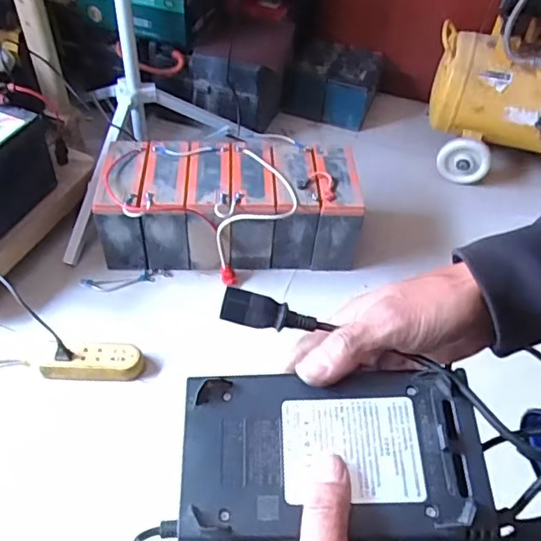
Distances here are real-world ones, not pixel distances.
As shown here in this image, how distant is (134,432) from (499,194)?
91.0cm

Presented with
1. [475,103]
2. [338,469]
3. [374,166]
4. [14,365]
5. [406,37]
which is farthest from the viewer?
[406,37]

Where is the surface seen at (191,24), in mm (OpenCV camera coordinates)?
(-171, -535, 1158)

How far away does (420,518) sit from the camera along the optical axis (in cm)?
30.3

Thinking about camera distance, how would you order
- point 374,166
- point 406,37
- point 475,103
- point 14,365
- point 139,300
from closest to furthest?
point 14,365 → point 139,300 → point 475,103 → point 374,166 → point 406,37

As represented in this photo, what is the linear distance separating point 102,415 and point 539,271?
2.345 ft

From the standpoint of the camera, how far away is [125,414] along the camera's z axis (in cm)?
86.4

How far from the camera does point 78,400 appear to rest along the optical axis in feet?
2.78

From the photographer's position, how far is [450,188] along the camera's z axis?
1221 millimetres

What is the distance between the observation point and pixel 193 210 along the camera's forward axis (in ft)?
2.94

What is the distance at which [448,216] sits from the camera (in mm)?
1156

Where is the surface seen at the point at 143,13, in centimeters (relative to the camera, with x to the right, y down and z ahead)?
(-26.8, -54.4, 112.6)

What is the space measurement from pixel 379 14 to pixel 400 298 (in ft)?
4.09

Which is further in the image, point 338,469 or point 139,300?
point 139,300

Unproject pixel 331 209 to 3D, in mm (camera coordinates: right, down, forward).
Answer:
(103, -104, 927)

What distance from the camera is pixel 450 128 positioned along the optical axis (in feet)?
3.96

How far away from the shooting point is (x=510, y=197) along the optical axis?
120.8cm

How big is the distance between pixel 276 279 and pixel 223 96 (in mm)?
459

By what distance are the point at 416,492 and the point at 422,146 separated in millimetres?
1113

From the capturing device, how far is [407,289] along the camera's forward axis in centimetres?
33.8

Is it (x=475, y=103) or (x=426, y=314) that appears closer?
(x=426, y=314)

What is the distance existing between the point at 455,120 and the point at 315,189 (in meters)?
0.42
